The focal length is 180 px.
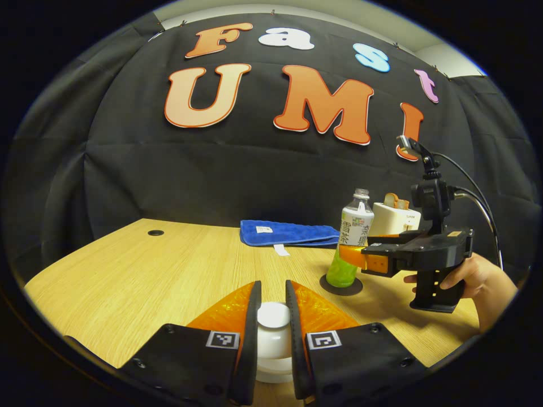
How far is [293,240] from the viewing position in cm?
53.7

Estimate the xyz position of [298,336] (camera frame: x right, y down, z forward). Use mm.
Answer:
(14, 79, 69)

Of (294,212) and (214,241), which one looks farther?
(294,212)

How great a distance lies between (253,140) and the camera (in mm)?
560

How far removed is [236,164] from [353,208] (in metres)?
0.42

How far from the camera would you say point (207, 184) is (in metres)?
0.60

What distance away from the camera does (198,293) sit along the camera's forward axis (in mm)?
265

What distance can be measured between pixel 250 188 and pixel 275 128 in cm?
24.4

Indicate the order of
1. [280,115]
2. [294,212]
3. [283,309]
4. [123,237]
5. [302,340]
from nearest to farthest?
[302,340]
[283,309]
[123,237]
[280,115]
[294,212]

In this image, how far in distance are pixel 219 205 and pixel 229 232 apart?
11.4 centimetres

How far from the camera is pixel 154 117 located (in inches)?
19.09

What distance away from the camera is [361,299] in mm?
267

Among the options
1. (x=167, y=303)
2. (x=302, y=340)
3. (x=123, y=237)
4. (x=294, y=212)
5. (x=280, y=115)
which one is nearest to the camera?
(x=302, y=340)

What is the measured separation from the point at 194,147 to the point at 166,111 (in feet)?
0.67

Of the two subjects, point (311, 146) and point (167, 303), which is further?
point (311, 146)

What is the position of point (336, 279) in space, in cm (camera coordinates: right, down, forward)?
(12.9, 17.2, 31.5)

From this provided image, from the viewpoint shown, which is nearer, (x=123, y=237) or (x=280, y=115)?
(x=123, y=237)

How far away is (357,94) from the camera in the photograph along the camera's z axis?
0.50 metres

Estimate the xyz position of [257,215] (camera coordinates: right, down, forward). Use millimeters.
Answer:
(-51, 49, 633)

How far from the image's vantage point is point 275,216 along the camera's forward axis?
632mm

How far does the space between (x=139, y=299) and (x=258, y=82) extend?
744mm

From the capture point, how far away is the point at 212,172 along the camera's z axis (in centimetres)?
58.5

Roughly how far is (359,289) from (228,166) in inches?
21.52
